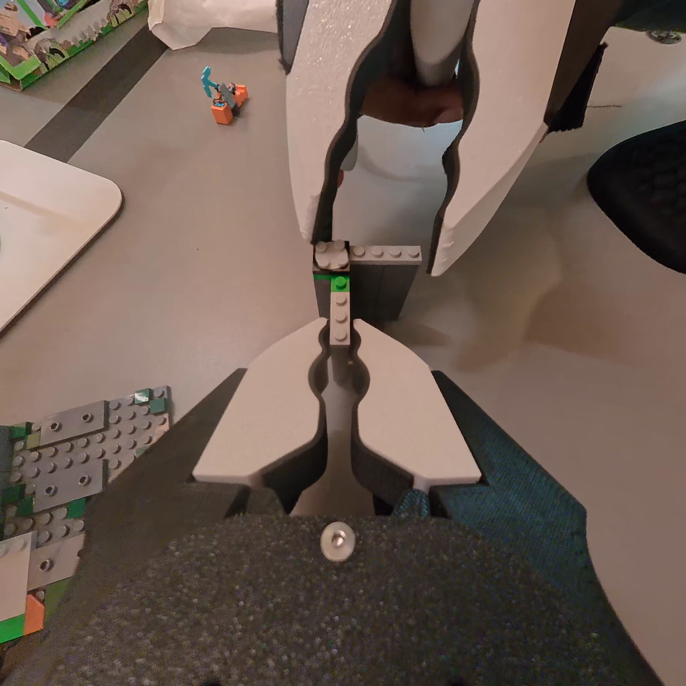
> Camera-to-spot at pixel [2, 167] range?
Looks like 9.3 inches.
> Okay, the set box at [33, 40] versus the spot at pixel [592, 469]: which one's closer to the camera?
Going with the spot at pixel [592, 469].
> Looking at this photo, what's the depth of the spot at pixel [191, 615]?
Estimated at 1.6 inches.
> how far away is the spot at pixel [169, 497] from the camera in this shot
Looks like 2.3 inches.
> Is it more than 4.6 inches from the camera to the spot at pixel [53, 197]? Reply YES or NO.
YES
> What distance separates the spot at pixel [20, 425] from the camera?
6.2 inches.
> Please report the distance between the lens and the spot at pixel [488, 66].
3.5 inches or so.
